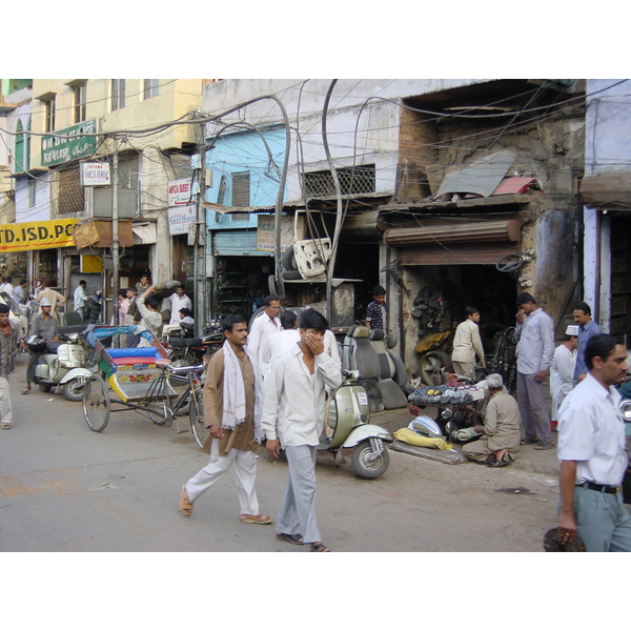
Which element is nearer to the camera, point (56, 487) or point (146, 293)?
point (56, 487)

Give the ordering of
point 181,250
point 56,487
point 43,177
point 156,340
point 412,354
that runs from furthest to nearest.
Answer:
point 43,177 > point 181,250 > point 412,354 > point 156,340 > point 56,487

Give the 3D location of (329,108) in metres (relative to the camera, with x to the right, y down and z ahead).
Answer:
(0.30, -4.35, 14.21)

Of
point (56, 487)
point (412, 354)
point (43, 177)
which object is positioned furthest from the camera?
point (43, 177)

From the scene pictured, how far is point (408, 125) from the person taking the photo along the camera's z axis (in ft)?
42.4

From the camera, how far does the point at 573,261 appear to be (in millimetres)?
10602

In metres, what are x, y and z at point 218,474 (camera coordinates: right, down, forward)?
(-0.79, 1.29, 5.45)

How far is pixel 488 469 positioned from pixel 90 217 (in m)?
18.0

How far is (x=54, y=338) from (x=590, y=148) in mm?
9572

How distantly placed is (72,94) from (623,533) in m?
23.8

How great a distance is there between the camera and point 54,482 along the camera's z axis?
676cm

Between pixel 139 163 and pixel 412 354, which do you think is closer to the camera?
pixel 412 354

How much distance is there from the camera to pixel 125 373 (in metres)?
9.10

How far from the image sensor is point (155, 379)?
29.8ft

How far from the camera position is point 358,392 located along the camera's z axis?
7340mm

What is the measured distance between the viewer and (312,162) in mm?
14625

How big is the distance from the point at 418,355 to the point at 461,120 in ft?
14.8

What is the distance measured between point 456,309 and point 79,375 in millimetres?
7097

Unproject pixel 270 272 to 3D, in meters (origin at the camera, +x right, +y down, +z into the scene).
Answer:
(-1.18, -1.12, 17.83)

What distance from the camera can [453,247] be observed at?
37.6ft

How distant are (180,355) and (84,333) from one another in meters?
1.83

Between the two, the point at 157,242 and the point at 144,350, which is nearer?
the point at 144,350

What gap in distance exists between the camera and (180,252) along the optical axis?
19703 millimetres
